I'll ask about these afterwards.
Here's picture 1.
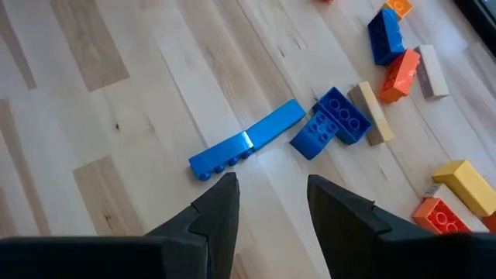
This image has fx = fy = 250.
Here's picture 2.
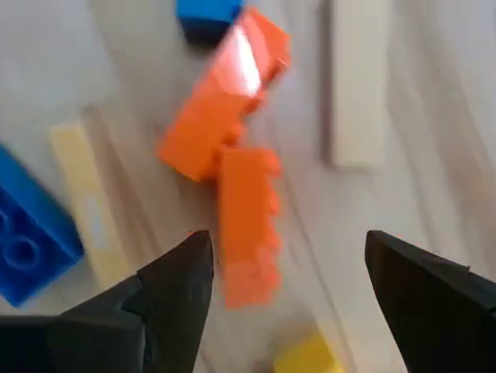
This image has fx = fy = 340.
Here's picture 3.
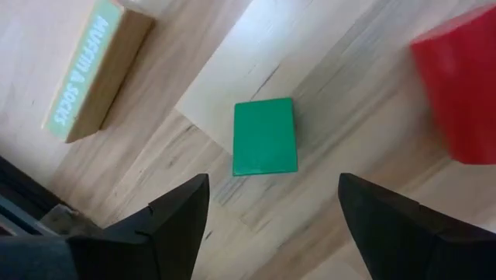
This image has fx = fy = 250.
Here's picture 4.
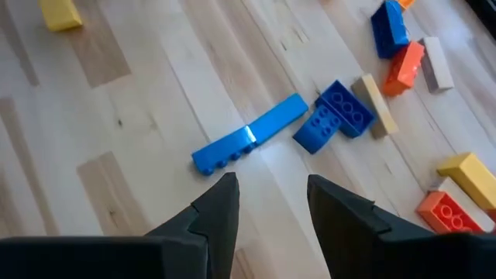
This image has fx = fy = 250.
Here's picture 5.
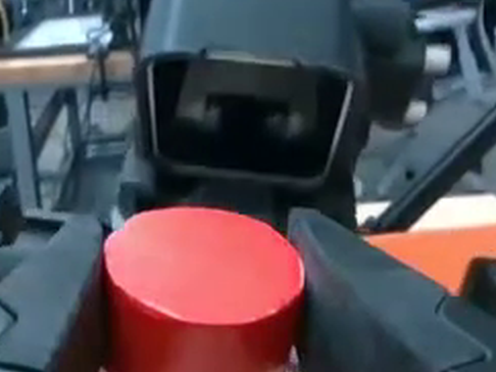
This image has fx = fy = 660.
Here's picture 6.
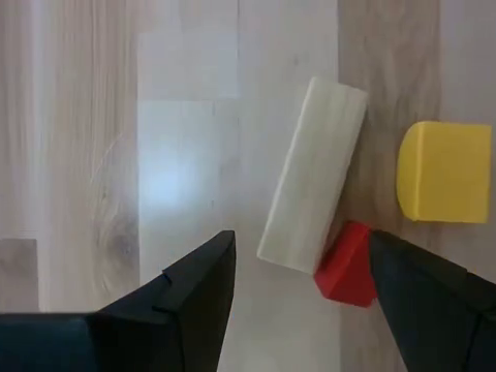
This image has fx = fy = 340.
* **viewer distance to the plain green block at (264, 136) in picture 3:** 0.123 metres
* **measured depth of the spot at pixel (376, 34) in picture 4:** 0.343 metres
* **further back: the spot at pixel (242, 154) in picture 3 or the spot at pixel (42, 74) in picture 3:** the spot at pixel (42, 74) in picture 3
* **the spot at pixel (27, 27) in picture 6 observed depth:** 0.148 metres
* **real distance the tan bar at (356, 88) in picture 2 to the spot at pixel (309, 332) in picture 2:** 0.126 metres
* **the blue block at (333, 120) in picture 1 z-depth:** 0.289 metres
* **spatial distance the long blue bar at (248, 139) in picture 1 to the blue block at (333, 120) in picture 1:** 0.101 metres
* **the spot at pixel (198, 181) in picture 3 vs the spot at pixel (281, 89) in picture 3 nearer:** the spot at pixel (198, 181) in picture 3
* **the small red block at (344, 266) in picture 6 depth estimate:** 0.125 metres
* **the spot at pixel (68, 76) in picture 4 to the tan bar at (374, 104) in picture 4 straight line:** 0.348 metres
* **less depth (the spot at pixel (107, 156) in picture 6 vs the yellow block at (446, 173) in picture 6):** the yellow block at (446, 173) in picture 6
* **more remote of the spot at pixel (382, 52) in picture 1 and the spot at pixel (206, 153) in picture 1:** the spot at pixel (382, 52) in picture 1
